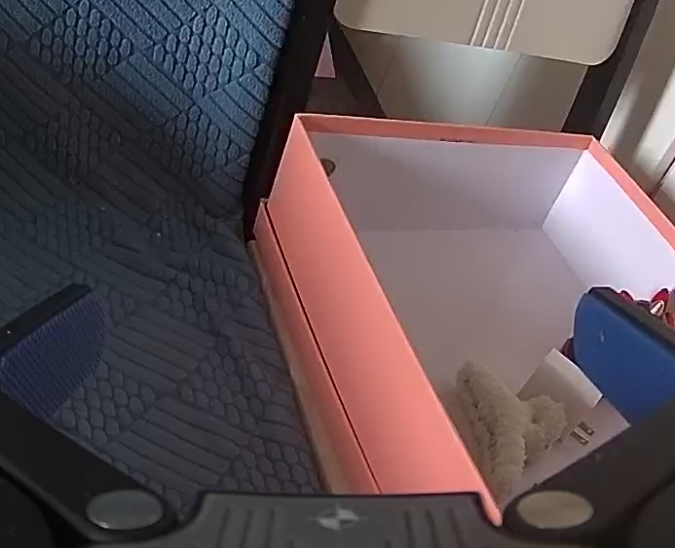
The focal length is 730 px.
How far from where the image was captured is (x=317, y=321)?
487mm

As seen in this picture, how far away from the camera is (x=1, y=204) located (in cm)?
51.6

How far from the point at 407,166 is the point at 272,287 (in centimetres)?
15.0

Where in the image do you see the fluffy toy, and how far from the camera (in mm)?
(498, 412), 479 mm

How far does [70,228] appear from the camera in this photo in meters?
0.527

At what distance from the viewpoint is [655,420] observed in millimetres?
80

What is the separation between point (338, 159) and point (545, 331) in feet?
0.762

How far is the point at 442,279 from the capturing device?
62.0 cm

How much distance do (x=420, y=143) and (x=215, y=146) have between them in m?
0.163

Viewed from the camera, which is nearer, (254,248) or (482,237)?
(254,248)

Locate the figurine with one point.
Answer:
(658, 302)

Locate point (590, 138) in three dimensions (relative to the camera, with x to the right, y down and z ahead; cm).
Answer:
(23.7, -12.0, 64.8)

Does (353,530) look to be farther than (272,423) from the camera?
No

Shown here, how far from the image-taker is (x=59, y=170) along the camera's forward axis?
0.534 meters

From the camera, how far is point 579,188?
668mm

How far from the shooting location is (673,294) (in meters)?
0.574

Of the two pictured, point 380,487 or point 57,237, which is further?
point 57,237

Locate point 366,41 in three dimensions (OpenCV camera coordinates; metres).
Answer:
(0.063, -0.496, 1.511)

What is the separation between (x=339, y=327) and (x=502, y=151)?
0.835ft
